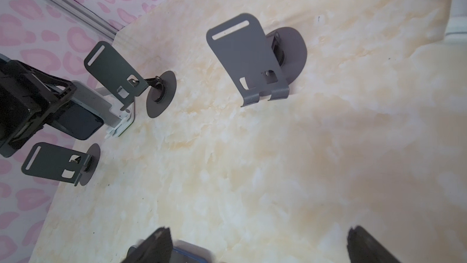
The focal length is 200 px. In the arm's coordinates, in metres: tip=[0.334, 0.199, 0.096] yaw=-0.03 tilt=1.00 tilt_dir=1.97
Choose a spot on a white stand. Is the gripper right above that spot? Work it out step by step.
White stand: pixel (119, 122)
Spot straight below the gripper: (314, 229)
Offset right in the image ≈ -0.351 m
Offset up in the image ≈ 0.166 m
Image right, in the arm's axes = (cos(yaw), sin(yaw)) = (cos(-0.03), sin(-0.03)) = (1.000, -0.030)
Image up, in the arm's axes = (-sin(yaw), cos(yaw)) = (0.030, 1.000)
Move = offset right * image right + offset up * image up = -0.351 * (1.000, -0.030) + 0.166 * (0.030, 1.000) = (-0.346, 0.177) m
Goal = tip + move = (0.334, 0.199) + (-0.346, 0.177) = (-0.012, 0.376) m
Length of the move = sqrt((-0.346)^2 + 0.177^2) = 0.389 m
Lined up (within 0.02 m)? 0.389 >= 0.02, so no
